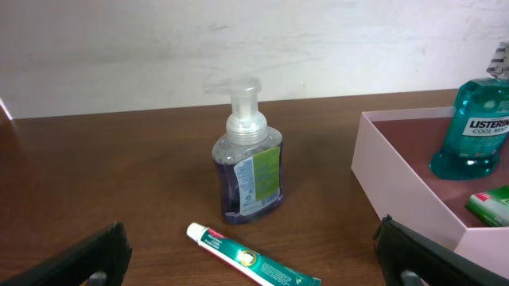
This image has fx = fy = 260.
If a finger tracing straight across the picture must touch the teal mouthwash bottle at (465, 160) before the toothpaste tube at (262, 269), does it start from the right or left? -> Right
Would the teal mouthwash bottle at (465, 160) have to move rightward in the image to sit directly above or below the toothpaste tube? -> No
